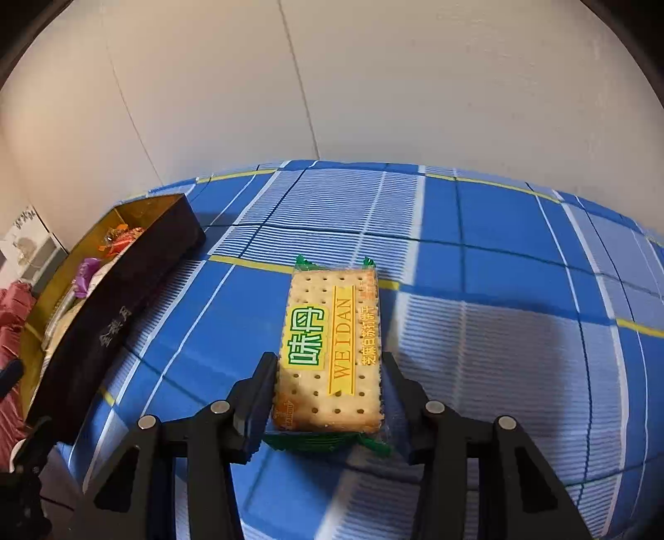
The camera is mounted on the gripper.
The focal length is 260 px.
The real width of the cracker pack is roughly 1.8 inches.
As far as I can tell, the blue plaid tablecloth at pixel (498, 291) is 5.4 inches from the camera.
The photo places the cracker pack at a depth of 4.5 inches.
